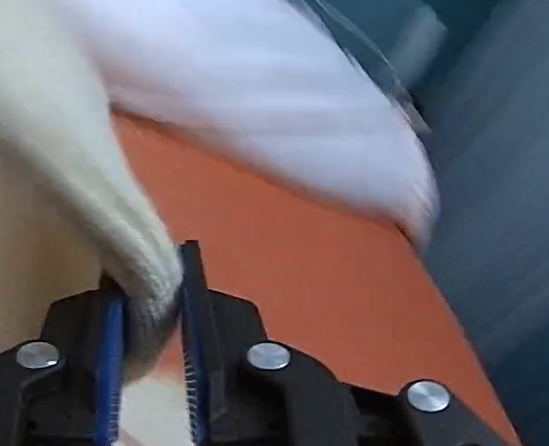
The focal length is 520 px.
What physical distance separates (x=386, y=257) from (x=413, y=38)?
1.065 meters

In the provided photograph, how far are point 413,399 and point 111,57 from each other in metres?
0.754

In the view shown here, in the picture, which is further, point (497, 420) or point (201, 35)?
point (497, 420)

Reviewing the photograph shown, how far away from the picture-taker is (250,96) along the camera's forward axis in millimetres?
962

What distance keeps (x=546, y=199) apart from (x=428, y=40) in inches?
31.59

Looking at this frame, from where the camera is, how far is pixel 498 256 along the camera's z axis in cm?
183.0

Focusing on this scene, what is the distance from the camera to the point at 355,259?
115.6 cm

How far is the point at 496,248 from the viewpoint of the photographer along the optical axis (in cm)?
184.9

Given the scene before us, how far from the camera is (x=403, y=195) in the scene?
149.3 centimetres

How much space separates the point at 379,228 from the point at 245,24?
0.738 meters

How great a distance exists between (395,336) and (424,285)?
46.9 centimetres

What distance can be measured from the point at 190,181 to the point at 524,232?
1447mm

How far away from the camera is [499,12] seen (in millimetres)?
2139

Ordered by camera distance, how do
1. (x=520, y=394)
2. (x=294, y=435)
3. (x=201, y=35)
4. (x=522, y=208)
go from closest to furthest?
(x=294, y=435) < (x=201, y=35) < (x=520, y=394) < (x=522, y=208)

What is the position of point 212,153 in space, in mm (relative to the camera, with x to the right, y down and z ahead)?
(-114, -127, 949)

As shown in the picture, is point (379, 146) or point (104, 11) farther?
point (379, 146)

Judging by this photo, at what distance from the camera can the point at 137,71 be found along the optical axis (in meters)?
0.763

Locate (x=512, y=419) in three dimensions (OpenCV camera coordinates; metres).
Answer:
(0.824, 0.679, 1.554)

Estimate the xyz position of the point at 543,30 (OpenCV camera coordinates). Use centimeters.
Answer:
(120.0, -73.6, 193.1)

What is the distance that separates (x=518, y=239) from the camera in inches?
70.52

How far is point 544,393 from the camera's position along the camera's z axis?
1.509 metres

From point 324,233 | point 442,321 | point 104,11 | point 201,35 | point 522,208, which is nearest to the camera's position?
point 104,11

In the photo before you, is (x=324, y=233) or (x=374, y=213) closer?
(x=324, y=233)
